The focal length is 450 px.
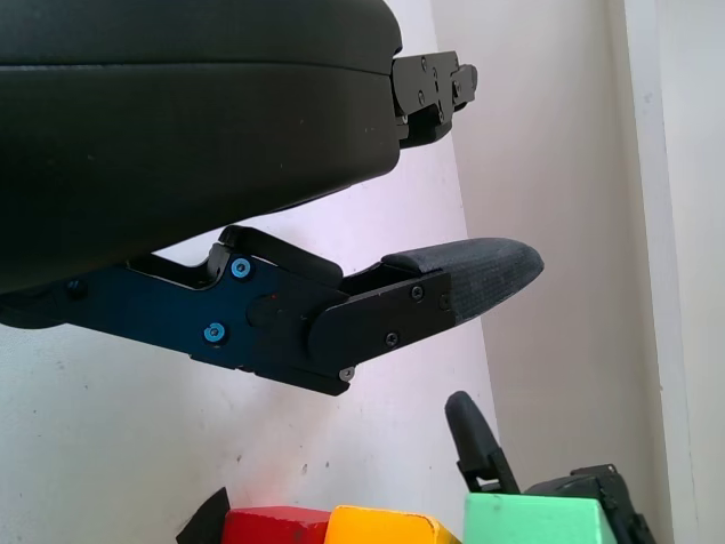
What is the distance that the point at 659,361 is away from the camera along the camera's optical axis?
0.454m

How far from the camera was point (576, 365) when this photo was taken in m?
0.520

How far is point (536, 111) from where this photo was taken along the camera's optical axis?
43.4cm

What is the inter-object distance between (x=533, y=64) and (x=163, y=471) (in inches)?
17.34

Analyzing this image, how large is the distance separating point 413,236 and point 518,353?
0.832 feet

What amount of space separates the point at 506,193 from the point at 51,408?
437 mm

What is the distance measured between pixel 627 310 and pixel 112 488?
495mm

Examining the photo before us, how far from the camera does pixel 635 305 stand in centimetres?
47.2

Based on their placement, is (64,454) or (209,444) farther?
(209,444)

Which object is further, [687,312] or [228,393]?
[687,312]

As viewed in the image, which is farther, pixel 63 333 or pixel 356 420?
pixel 356 420

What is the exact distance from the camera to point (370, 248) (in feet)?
1.023

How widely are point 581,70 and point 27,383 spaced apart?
1.524 feet

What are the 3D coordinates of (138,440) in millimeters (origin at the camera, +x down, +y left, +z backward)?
(57, 76, -152)

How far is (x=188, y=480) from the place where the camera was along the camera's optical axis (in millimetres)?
168

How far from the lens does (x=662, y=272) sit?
0.416 meters

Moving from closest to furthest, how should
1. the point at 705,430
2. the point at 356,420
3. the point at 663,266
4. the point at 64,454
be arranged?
the point at 64,454 → the point at 356,420 → the point at 663,266 → the point at 705,430

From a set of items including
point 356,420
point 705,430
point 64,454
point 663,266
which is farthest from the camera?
point 705,430

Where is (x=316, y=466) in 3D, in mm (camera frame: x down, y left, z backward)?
(105, 25, -241)

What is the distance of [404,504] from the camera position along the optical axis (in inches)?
13.15

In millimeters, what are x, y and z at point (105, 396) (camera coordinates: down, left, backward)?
(40, 83, -143)

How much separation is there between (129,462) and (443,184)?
36.9 cm

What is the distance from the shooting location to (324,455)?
24.9cm
